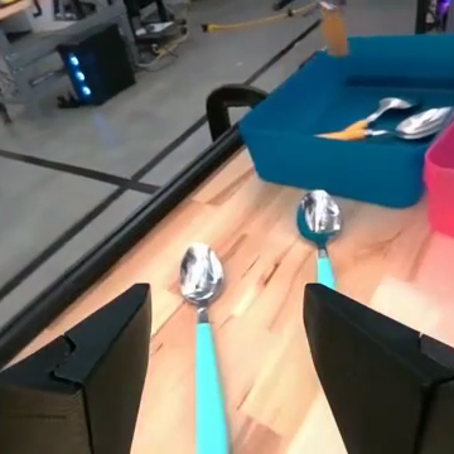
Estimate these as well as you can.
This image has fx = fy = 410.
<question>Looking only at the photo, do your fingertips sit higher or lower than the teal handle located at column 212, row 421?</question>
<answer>Higher</answer>
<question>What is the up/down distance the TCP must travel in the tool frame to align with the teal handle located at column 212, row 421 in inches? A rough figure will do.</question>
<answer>5 in down</answer>
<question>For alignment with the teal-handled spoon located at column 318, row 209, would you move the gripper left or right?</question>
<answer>Right</answer>
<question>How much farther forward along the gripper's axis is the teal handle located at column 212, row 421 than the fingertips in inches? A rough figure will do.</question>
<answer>4 in</answer>
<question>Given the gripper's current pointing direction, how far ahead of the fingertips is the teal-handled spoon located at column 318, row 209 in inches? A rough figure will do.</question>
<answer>10 in</answer>
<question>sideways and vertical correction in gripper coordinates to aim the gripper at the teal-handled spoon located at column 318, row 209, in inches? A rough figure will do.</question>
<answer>4 in right, then 2 in down</answer>
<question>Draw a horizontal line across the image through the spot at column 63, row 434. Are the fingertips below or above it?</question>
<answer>Above</answer>
